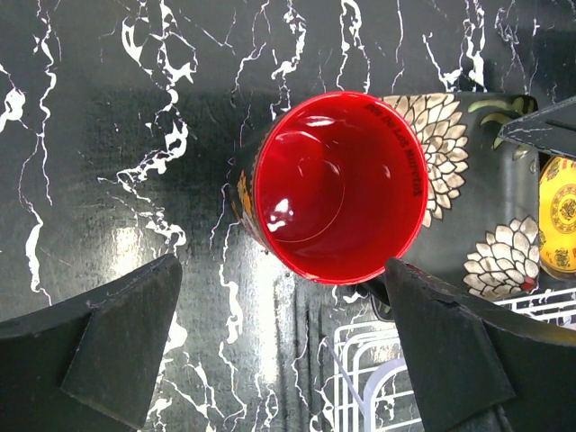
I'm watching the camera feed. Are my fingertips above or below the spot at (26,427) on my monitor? above
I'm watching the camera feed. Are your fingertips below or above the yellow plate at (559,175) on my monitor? below
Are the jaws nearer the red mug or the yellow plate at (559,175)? red mug
